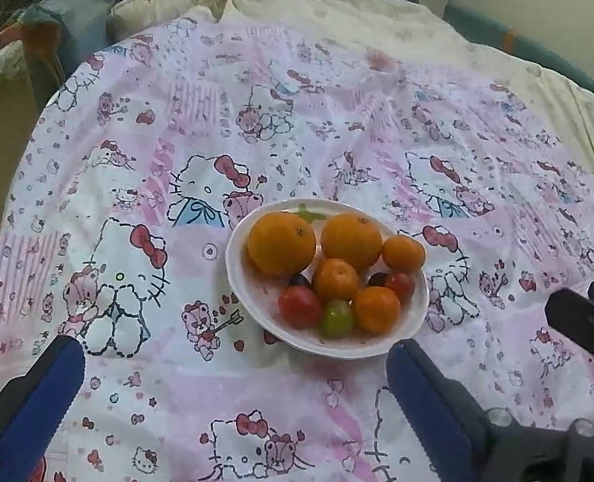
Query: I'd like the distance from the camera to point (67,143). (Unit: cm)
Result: 37.5
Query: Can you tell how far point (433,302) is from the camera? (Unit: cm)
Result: 34.5
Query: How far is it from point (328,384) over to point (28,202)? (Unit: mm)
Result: 366
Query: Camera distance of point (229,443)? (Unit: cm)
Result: 21.9
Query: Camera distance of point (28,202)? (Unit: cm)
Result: 32.0
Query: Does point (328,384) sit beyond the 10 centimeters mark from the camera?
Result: Yes
